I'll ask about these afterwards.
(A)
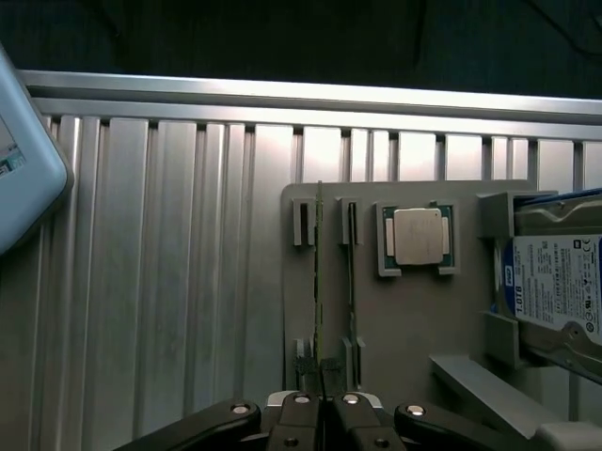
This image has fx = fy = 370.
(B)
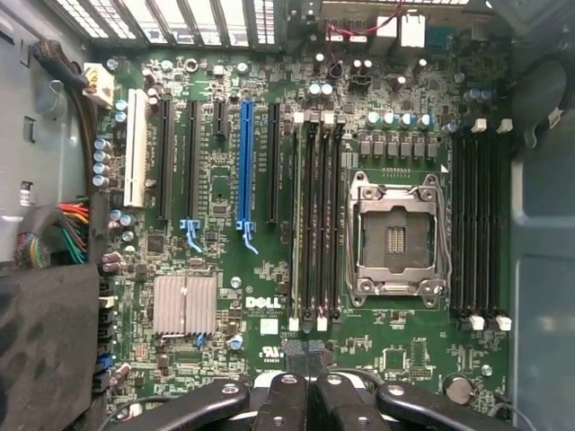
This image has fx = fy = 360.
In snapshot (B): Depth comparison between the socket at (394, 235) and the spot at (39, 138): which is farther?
The socket at (394, 235) is further.
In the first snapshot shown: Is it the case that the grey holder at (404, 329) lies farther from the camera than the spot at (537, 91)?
No
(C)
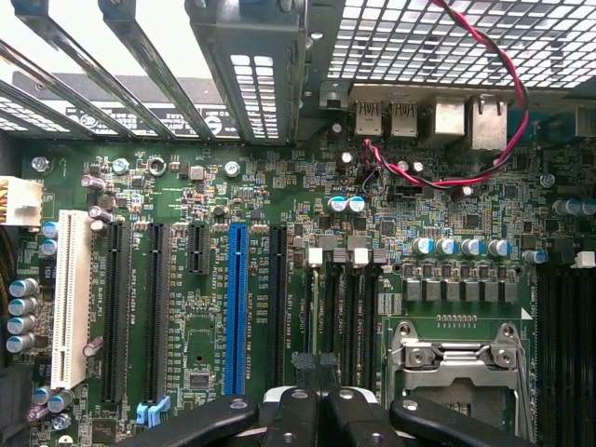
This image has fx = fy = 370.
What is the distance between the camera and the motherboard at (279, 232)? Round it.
About 0.19 metres.
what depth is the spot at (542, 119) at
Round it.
0.19 metres or so.
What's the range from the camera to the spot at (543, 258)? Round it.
I'd say 0.19 metres.
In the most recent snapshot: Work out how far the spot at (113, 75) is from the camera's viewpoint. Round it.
Maybe 0.12 metres.
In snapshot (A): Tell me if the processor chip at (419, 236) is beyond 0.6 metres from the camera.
No
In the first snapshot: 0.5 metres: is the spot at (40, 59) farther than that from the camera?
Yes
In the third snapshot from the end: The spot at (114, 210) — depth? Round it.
About 0.30 metres from the camera.
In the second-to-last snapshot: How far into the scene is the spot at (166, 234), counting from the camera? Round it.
Estimated at 0.27 metres.
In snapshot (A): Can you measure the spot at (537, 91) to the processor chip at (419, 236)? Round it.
Best guess: 1.22 metres.
